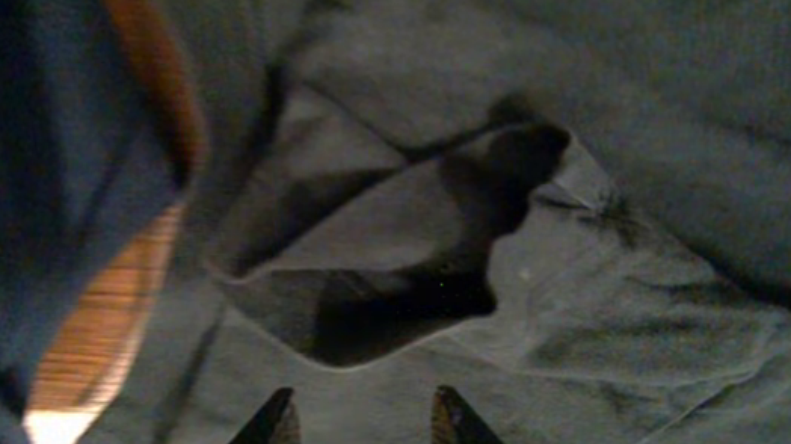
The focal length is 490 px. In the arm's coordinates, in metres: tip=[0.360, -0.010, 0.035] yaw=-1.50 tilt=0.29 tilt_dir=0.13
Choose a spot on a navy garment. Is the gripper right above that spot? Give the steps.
Navy garment: pixel (30, 172)
Spot straight below the gripper: (369, 334)
Gap right in the picture ≈ -0.076 m
Gap up in the picture ≈ 0.045 m
Picture right, in the arm's axes = (cos(yaw), sin(yaw)) = (cos(-1.50), sin(-1.50)) = (0.071, -0.997)
Picture up, in the arm's axes = (-sin(yaw), cos(yaw)) = (0.997, 0.071)
Move = gap right × picture right + gap up × picture up = -0.076 × (0.071, -0.997) + 0.045 × (0.997, 0.071) = (0.039, 0.079) m
Target = tip + move = (0.360, -0.010) + (0.039, 0.079) = (0.399, 0.069) m
Distance to move = √(0.039² + 0.079²) = 0.088 m
Lined up (within 0.02 m)? 0.088 ≥ 0.02, so no
